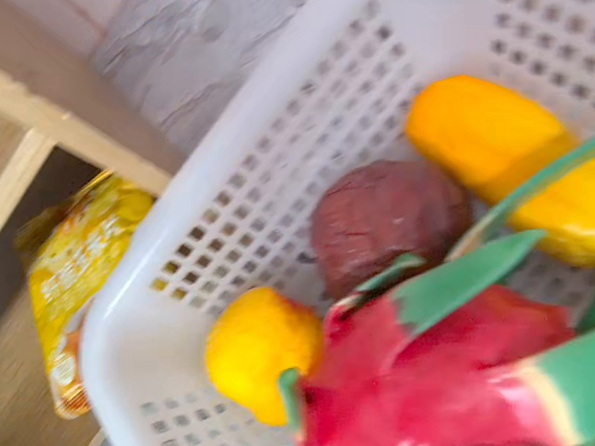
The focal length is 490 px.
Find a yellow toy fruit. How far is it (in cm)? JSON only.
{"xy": [267, 333], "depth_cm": 23.9}
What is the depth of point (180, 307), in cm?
25.8
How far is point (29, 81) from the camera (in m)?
0.189
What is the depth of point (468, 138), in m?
0.225
